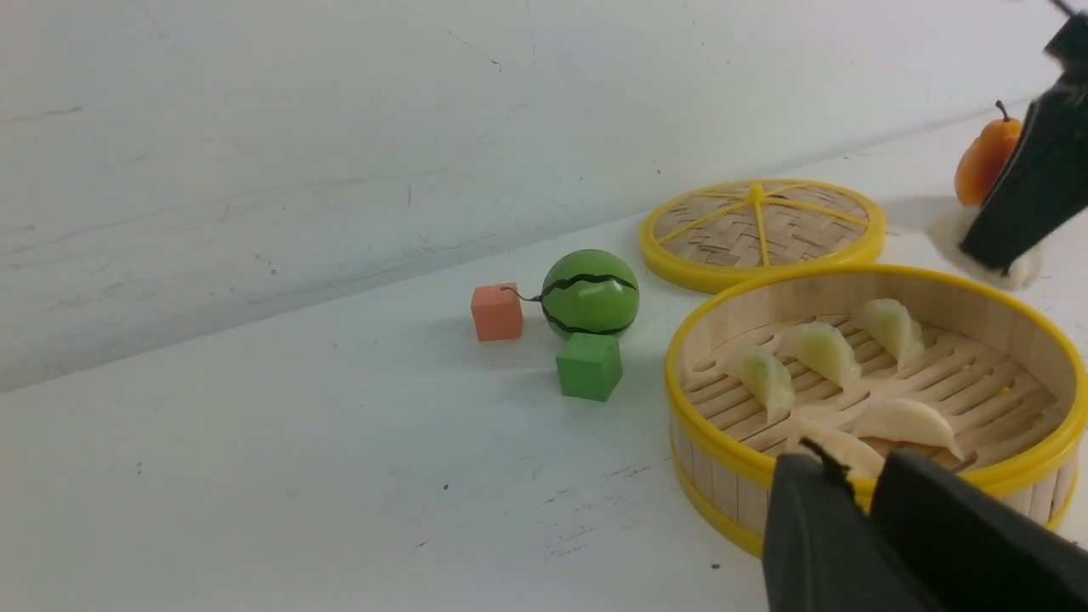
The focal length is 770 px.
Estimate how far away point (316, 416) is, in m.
0.58
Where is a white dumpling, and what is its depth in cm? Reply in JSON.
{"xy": [761, 372], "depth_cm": 46.3}
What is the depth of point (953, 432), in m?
0.42
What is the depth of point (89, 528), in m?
0.51
